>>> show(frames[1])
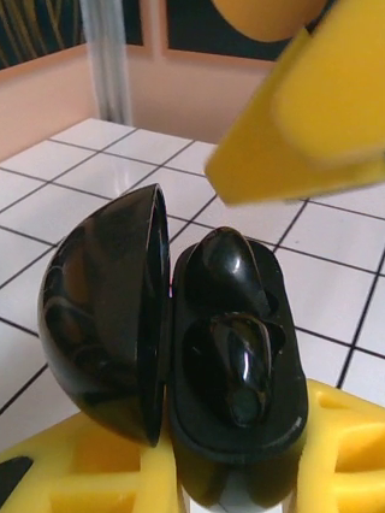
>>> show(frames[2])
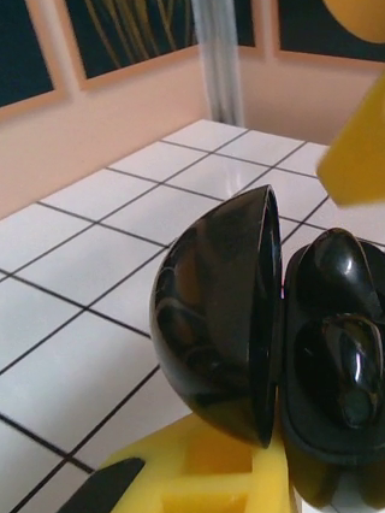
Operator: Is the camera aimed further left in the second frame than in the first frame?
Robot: yes
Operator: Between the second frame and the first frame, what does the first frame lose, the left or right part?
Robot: left
